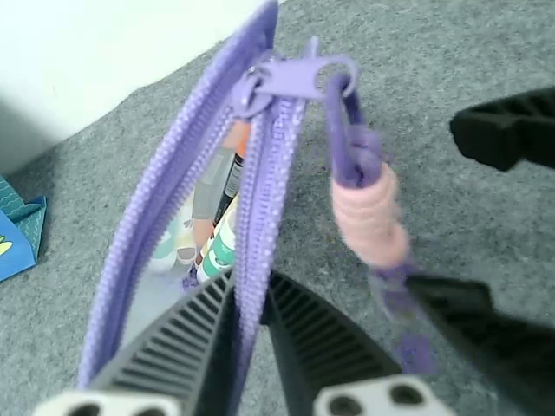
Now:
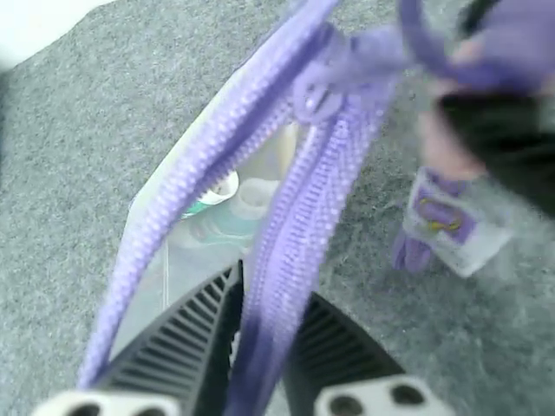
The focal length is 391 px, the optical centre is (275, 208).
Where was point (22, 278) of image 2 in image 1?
[66, 333]
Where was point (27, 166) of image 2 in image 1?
[74, 229]
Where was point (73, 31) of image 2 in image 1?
[117, 109]
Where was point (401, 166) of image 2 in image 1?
[413, 227]
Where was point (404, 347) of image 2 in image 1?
hidden
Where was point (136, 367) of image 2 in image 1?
on the gripper
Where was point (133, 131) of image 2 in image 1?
hidden
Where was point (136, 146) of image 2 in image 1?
hidden
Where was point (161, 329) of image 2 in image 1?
on the gripper
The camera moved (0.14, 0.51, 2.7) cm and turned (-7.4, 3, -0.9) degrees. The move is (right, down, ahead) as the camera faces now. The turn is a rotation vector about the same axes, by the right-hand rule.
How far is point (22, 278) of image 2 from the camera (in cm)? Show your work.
Same point in image 1: (66, 333)
Lens distortion: small
Corrected for the turn = (66, 333) rotated by (7.4, -3, 0.9) degrees = (45, 279)
Shift in x = 45 − 22 = 23 px
Pixels from centre = 45 − 275 = -230 px
Depth = (focal length × move right − pixels from centre × move ahead) ÷ shift = (391 × 0.14 − (-230) × 2.7) ÷ 23 = (54.74 − (-621)) ÷ 23 = 675.74 ÷ 23 = 29.4 cm
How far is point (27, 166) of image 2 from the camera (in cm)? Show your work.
Same point in image 1: (74, 229)
Lens distortion: small
Corrected for the turn = (74, 229) rotated by (7.4, -3, 0.9) degrees = (47, 175)
Shift in x = 47 − 27 = 20 px
Pixels from centre = 47 − 275 = -228 px
Depth = (focal length × move right − pixels from centre × move ahead) ÷ shift = (391 × 0.14 − (-228) × 2.7) ÷ 20 = (54.74 − (-615.6)) ÷ 20 = 670.34 ÷ 20 = 33.5 cm
